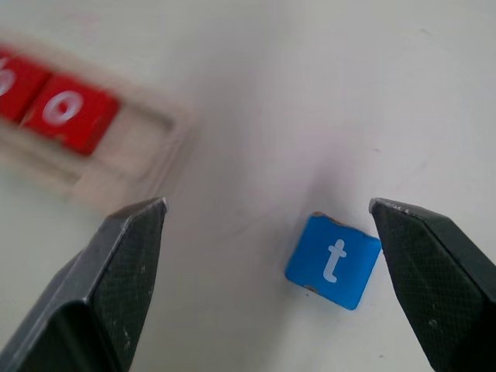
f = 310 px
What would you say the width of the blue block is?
29 mm

